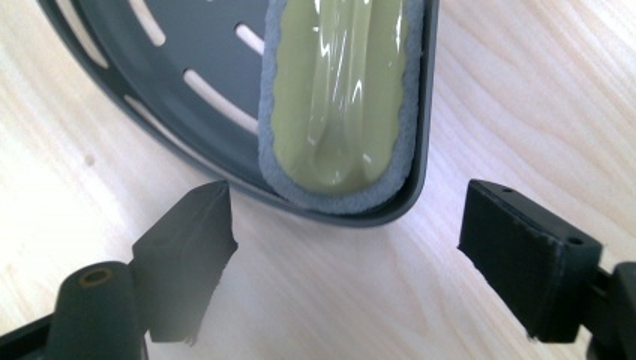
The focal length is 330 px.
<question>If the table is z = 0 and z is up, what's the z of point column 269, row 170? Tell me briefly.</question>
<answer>It's 3 centimeters up.</answer>
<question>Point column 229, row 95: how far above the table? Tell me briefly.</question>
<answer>Its height is 0 centimeters.</answer>
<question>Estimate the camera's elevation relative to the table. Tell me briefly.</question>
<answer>It's 19 centimeters up.</answer>
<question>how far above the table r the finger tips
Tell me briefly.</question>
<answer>The tips are 8 centimeters up.</answer>
